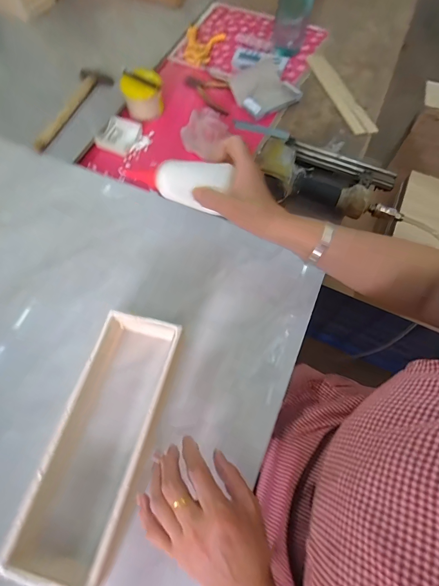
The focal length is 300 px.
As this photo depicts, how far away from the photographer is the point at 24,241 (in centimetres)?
51.7

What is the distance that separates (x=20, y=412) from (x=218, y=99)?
698 millimetres

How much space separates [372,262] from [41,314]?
0.463 metres

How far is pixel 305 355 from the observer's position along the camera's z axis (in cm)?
94.3

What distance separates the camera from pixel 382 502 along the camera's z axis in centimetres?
19.2

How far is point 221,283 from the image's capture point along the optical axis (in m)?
0.469

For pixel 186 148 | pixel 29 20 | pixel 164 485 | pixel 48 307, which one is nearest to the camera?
pixel 164 485

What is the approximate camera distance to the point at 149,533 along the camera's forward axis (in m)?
0.292

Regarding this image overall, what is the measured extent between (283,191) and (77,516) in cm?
52.5

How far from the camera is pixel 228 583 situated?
269 mm

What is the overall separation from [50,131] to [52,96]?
0.532 ft

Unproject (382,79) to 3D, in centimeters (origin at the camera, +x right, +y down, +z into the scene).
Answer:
(40.4, -52.9, 75.3)

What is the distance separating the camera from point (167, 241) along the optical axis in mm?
499

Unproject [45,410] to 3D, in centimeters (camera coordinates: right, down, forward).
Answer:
(-23.5, 15.9, 41.0)

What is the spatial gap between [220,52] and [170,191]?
587 mm

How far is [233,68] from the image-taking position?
722 mm

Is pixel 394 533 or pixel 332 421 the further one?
pixel 332 421

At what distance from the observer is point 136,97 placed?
61.3cm

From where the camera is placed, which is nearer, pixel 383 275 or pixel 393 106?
pixel 383 275

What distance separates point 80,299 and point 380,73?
876 mm

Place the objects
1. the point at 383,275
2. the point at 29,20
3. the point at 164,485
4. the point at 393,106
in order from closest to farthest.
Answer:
1. the point at 164,485
2. the point at 383,275
3. the point at 29,20
4. the point at 393,106

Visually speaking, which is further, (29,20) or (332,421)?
(29,20)

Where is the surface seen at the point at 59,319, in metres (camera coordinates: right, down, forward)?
(-0.237, 0.039, 0.449)
